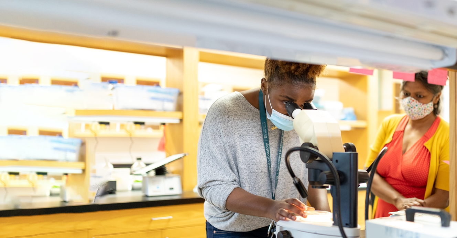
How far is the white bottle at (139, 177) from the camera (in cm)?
297.3
